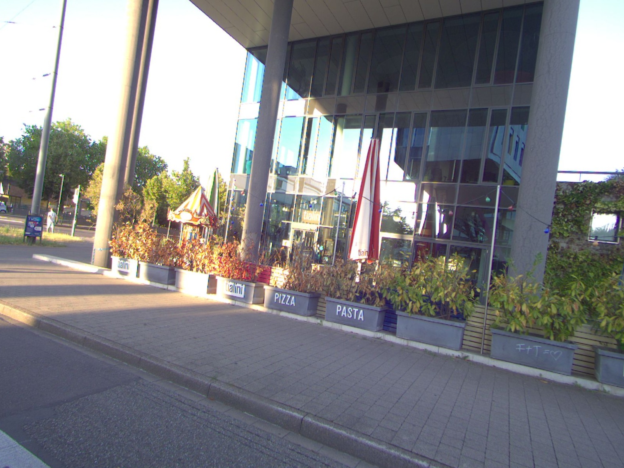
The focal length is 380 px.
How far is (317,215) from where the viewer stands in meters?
17.3

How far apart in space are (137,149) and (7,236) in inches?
347

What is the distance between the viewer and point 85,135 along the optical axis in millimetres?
67918

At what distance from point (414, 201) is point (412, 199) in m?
0.16

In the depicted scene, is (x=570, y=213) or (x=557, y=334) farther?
(x=570, y=213)

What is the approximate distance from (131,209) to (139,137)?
9.91 ft

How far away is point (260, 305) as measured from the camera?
7770mm

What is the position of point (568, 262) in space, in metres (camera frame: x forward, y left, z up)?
(17.05, -10.87, -1.17)

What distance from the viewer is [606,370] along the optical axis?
5150 millimetres

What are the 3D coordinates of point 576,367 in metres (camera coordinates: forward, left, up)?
(5.59, -3.70, -1.81)

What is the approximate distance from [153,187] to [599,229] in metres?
42.1

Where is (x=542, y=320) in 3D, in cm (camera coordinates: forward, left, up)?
(549, -317, -116)

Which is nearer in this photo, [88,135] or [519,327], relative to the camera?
[519,327]

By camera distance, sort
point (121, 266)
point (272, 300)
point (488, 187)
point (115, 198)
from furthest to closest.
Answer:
1. point (488, 187)
2. point (115, 198)
3. point (121, 266)
4. point (272, 300)

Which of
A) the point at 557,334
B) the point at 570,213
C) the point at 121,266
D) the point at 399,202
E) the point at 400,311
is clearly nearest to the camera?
the point at 557,334

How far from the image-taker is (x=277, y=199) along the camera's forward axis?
2016cm

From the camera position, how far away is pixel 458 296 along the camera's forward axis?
5.92 m

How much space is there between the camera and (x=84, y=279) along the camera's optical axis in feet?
28.2

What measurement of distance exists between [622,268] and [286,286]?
608 inches

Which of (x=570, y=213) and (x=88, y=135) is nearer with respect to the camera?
(x=570, y=213)

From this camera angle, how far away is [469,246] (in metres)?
14.1

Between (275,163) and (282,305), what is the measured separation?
11768mm

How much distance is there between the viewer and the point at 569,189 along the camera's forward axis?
17.4m
